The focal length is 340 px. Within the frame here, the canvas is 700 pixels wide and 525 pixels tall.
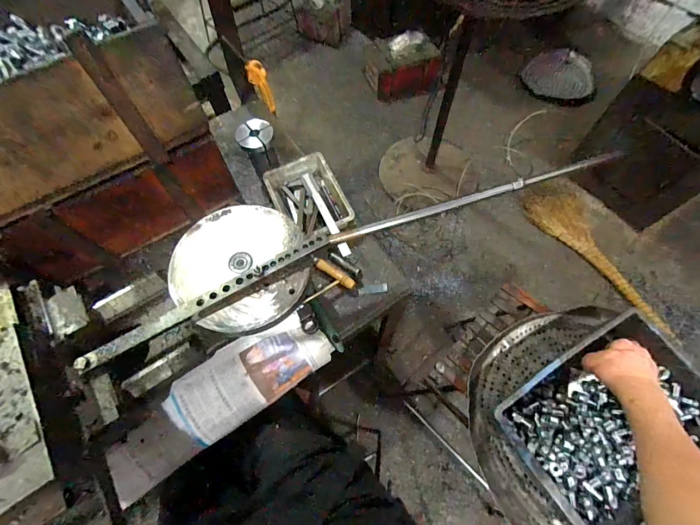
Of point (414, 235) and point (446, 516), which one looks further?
point (414, 235)

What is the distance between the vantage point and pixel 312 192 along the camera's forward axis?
643mm

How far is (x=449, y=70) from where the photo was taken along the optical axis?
1.793 metres

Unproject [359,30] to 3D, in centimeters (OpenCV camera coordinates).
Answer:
(5.7, -137.9, 200.0)

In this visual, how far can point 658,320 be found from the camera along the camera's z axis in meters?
1.253

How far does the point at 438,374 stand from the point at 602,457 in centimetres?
24.6

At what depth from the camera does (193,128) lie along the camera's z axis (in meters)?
0.559

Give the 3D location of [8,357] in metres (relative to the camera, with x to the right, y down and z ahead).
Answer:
(-0.367, 0.103, 0.361)

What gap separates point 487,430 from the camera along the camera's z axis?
21.22 inches

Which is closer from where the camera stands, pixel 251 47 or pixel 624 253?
pixel 624 253

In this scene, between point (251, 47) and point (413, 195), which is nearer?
point (413, 195)

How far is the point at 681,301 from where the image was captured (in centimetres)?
132.1

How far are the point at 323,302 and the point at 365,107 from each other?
163.1cm

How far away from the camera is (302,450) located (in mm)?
501

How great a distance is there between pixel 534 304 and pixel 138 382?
671 millimetres

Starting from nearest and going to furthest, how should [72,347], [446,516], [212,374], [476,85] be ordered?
[72,347]
[212,374]
[446,516]
[476,85]

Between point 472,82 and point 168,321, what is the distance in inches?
75.24

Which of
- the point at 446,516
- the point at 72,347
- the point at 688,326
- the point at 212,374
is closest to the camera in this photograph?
the point at 72,347

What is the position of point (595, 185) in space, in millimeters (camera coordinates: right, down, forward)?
(1105, -348, 1510)

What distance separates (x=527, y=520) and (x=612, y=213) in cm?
146.8

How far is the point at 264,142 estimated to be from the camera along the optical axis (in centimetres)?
64.8

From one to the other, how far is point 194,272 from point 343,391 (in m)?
0.860

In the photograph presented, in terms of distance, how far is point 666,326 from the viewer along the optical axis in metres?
1.251
